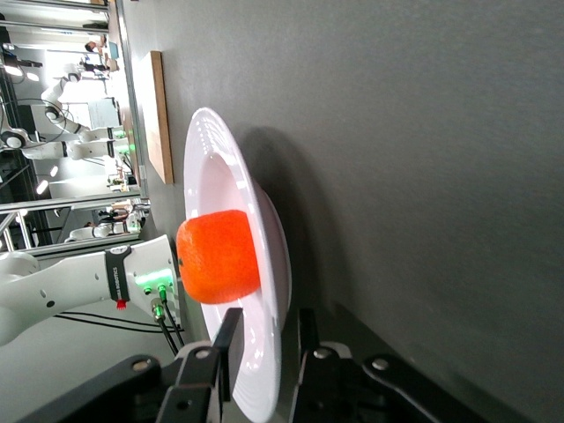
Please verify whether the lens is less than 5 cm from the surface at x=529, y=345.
no
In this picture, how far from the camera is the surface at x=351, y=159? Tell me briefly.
14.0 cm.
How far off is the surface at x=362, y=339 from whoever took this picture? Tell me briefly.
Estimated at 14.8 cm.
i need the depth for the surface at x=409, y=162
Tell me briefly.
Maybe 11.2 cm.
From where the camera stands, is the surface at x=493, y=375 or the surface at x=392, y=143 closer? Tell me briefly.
Closer: the surface at x=493, y=375
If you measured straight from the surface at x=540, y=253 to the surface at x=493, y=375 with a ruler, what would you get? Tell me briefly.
3.9 cm
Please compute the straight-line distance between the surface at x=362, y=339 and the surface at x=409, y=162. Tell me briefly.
Close to 8.1 cm.
